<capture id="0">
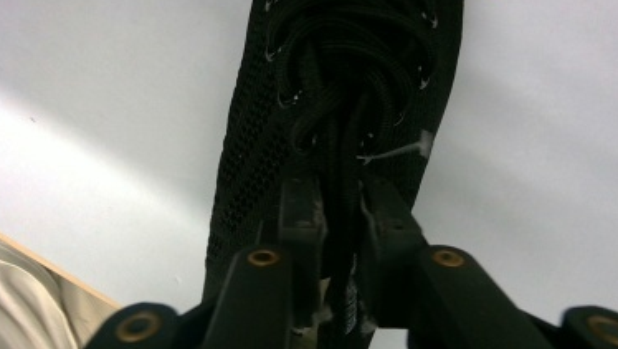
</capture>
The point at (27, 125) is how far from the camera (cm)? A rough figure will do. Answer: About 20 cm from the camera.
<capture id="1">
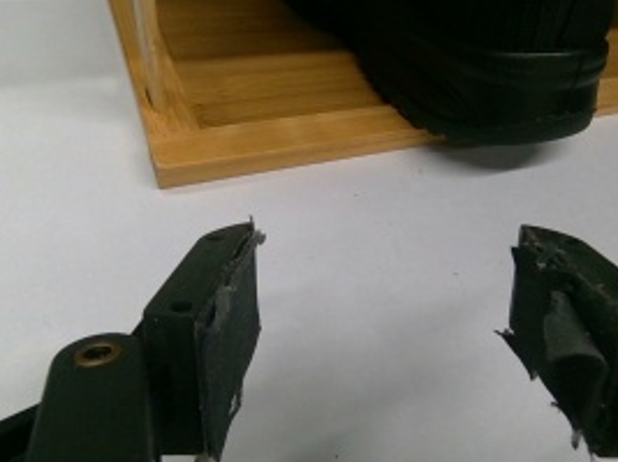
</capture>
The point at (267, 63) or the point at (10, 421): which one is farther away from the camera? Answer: The point at (267, 63) is more distant.
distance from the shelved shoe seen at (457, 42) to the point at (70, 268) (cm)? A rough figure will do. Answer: Straight line: 16 cm.
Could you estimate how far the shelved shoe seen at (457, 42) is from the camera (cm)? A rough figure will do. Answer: Close to 19 cm.
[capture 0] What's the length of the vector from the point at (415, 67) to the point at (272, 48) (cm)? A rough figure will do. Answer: My estimate is 5 cm.
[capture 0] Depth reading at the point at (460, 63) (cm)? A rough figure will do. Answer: 19 cm, roughly.
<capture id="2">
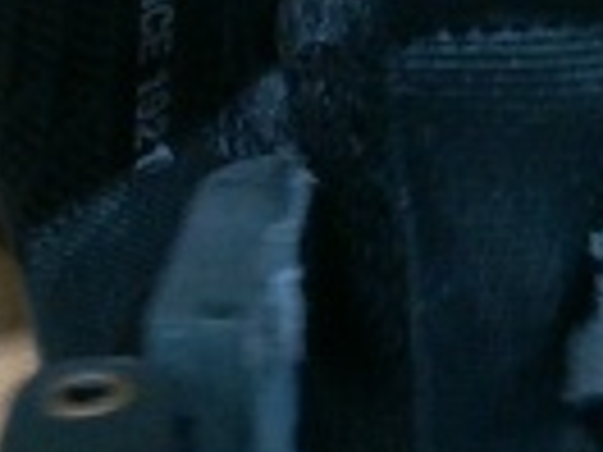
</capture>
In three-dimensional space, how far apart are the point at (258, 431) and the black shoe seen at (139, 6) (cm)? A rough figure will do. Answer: 10 cm or so.
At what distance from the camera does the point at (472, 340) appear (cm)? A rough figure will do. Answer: Approximately 9 cm.
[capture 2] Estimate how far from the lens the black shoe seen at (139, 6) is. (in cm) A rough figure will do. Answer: I'd say 15 cm.
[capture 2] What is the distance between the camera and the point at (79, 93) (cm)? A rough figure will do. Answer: Approximately 16 cm.
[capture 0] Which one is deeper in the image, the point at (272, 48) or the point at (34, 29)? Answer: Probably the point at (34, 29).
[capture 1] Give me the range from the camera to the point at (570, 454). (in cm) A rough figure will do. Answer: Its depth is about 13 cm.
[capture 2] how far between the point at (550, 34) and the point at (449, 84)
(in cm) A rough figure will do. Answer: That's roughly 1 cm.
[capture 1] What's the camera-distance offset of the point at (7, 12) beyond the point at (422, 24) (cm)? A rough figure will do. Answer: by 7 cm
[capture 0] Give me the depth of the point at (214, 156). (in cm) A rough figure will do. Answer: That's 20 cm.
